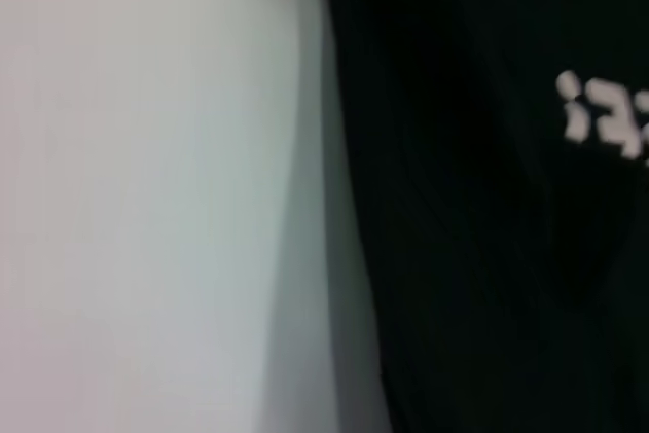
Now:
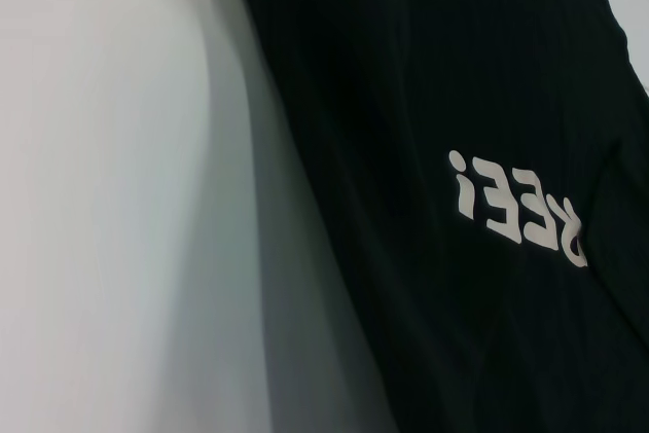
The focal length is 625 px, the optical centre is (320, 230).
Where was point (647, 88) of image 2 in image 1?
out of view
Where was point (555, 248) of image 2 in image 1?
out of view
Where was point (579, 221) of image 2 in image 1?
out of view
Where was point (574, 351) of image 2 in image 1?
out of view
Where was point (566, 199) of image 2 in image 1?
out of view
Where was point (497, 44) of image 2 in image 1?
out of view
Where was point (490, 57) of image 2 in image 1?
out of view
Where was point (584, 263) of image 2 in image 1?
out of view
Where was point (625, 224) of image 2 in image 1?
out of view
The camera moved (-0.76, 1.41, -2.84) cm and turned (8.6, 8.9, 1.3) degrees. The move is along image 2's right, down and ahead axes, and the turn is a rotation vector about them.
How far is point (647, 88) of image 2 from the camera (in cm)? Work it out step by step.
Match in image 1: out of view, so can't triangulate
Estimated depth: about 65.7 cm
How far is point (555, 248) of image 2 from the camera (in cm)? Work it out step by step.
Match in image 1: out of view, so can't triangulate
Estimated depth: about 39.3 cm
